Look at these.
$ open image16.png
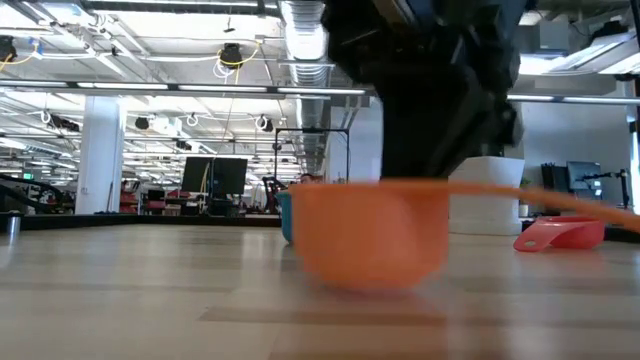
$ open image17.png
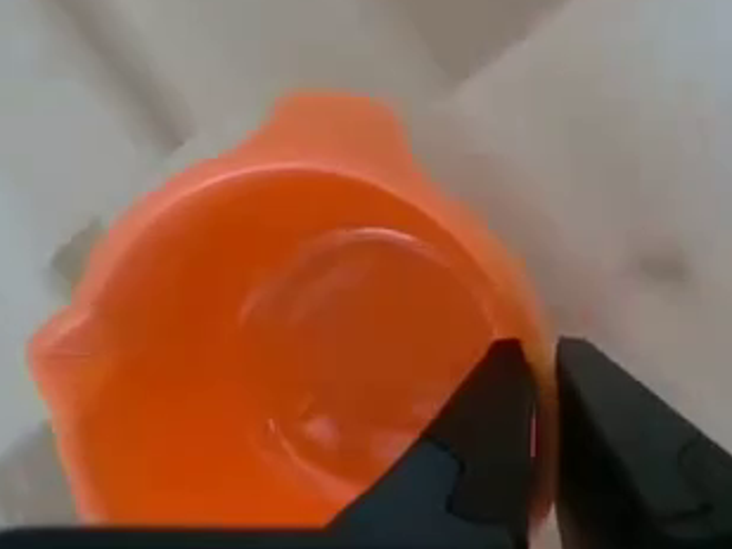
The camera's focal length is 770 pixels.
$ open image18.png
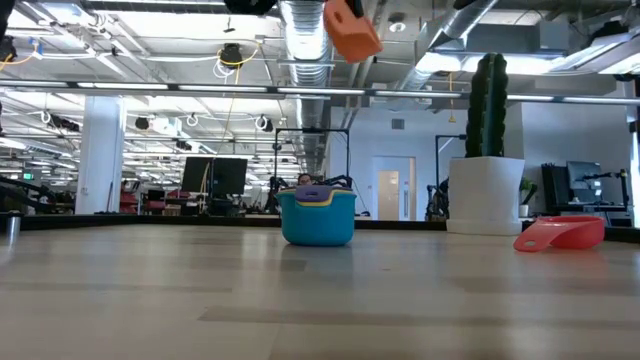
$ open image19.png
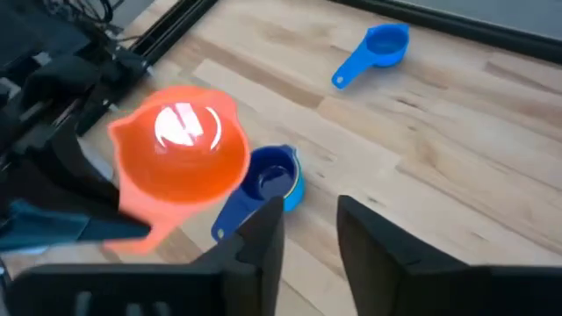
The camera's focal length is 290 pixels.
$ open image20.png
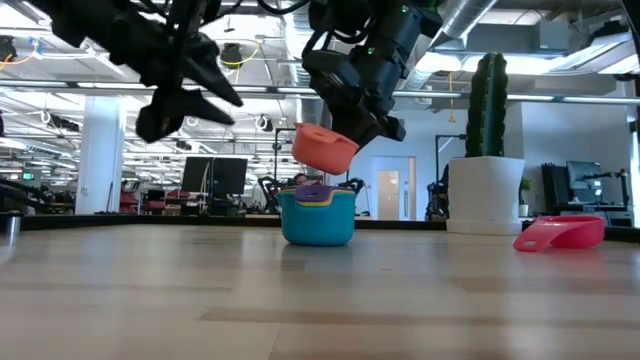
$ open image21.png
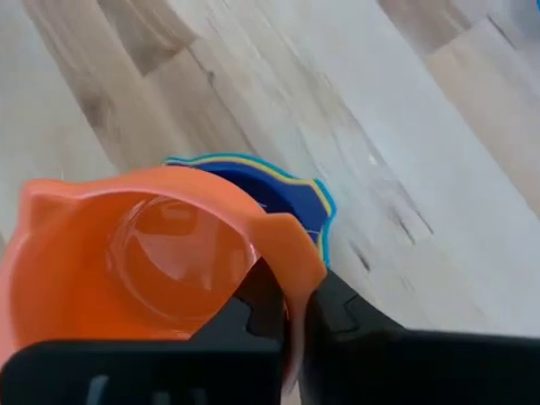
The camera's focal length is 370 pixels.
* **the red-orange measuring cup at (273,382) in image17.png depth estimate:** 14 cm
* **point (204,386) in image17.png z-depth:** 13 cm
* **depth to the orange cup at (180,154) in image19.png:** 17 cm
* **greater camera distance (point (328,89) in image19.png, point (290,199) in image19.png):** point (328,89) in image19.png
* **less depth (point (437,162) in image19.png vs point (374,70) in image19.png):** point (437,162) in image19.png
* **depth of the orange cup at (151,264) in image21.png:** 13 cm
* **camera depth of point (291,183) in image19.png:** 38 cm
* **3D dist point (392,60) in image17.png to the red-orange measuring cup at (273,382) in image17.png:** 6 cm
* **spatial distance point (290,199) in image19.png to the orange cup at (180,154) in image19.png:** 20 cm
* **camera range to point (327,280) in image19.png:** 34 cm
